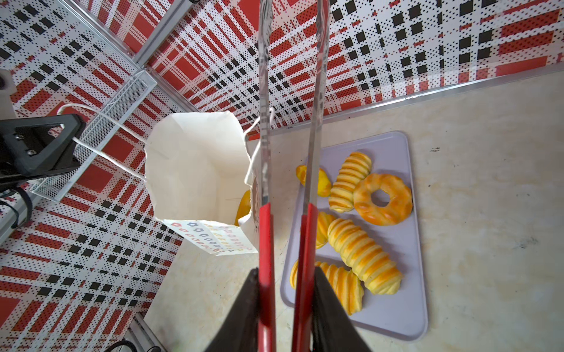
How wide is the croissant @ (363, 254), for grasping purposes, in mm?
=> 59
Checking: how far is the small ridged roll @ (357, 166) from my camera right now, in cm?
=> 44.4
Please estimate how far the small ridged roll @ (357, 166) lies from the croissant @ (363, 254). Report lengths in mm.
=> 182
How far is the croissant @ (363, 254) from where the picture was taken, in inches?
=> 13.1
